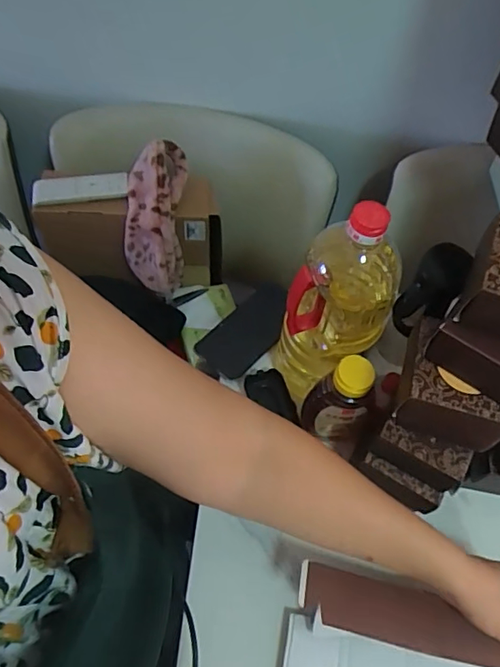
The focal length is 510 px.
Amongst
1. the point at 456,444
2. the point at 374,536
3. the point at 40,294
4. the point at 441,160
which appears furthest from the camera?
the point at 441,160

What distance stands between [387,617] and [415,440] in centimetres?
16.3

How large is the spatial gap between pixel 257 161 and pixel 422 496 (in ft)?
1.798

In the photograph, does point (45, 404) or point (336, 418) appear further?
point (336, 418)

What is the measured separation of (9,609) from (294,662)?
343 mm

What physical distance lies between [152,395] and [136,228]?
461 mm

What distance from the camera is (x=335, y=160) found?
2.838ft

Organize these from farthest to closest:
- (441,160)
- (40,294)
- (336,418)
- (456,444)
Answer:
(441,160), (336,418), (456,444), (40,294)

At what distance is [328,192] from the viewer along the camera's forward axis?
0.807m

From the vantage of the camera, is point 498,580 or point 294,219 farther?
point 294,219

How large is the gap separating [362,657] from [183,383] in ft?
1.158

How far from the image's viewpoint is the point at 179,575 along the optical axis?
0.562 metres

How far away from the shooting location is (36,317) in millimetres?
263

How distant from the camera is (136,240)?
29.43 inches

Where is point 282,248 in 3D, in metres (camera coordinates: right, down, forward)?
(0.057, -0.149, 0.893)

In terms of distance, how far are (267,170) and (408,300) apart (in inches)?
15.88

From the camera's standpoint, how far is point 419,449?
1.629 ft

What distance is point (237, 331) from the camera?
68.0cm

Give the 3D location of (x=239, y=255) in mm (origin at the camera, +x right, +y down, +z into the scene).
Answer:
(-18, -141, 920)

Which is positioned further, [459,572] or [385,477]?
[385,477]

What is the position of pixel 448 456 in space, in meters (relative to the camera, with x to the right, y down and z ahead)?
(0.191, 0.118, 0.494)

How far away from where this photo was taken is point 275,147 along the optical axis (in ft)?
2.584

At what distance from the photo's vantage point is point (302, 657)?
0.510 metres
